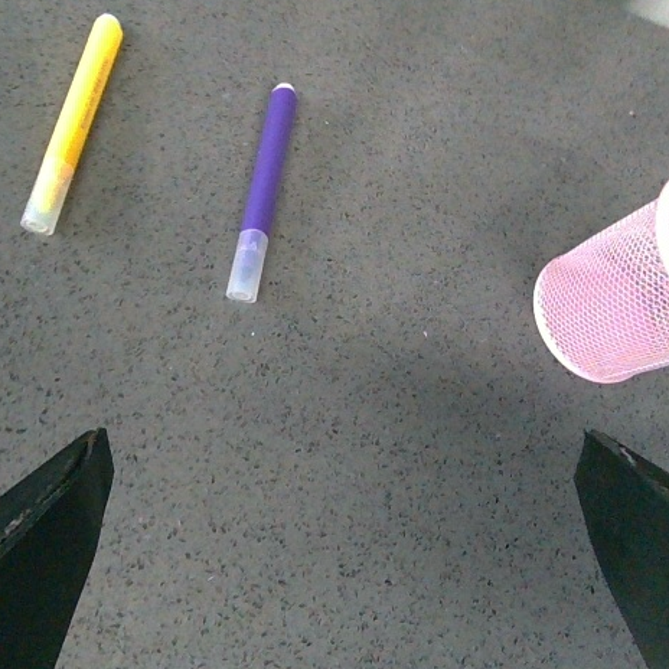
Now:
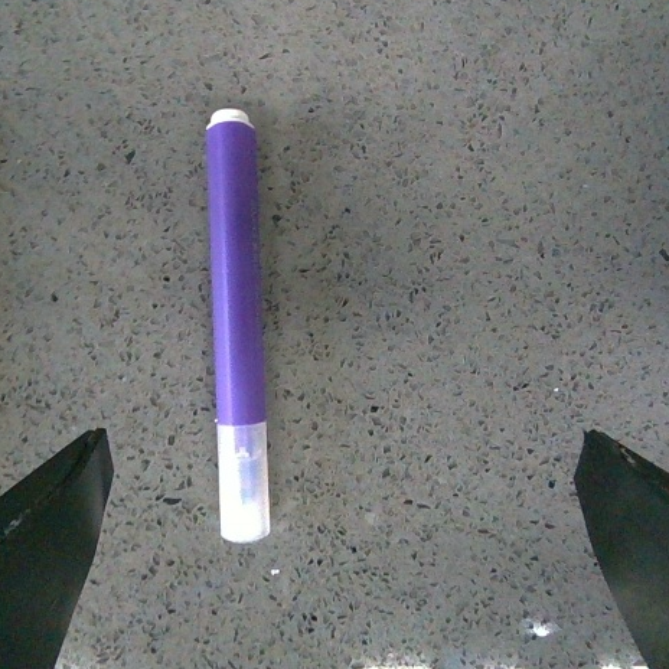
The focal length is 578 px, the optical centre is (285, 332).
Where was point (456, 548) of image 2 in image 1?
[362, 352]
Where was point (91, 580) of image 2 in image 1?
[135, 304]
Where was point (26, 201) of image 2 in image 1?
[161, 98]
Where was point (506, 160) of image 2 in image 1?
[425, 160]
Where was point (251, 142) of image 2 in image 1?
[294, 105]
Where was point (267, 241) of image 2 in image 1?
[288, 159]
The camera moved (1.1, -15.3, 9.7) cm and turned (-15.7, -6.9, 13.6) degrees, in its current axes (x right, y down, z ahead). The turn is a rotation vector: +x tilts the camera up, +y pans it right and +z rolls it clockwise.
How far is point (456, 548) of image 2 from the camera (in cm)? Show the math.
Match in image 1: (362, 352)
Lens distortion: small
With the camera's turn undone = (362, 352) rotated by (15.7, 6.9, -13.6) degrees = (421, 162)
Shift in y = 162 - 548 = -386 px
Pixels from centre = 162 - 332 = -170 px
Depth = (focal length * move down - pixels from centre * move ahead) / shift = (578 * (-15.3) - (-170) * 9.7) / (-386) = (-8843.4 - (-1649)) / (-386) = -7194.4 / (-386) = 18.6 cm
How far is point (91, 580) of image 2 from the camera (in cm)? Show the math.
Match in image 1: (135, 304)
Lens distortion: small
With the camera's turn undone = (135, 304) rotated by (15.7, 6.9, -13.6) degrees = (181, 173)
Shift in y = 173 - 580 = -407 px
Pixels from centre = 173 - 332 = -159 px
Depth = (focal length * move down - pixels from centre * move ahead) / shift = (578 * (-15.3) - (-159) * 9.7) / (-407) = (-8843.4 - (-1542.3)) / (-407) = -7301.1 / (-407) = 17.9 cm
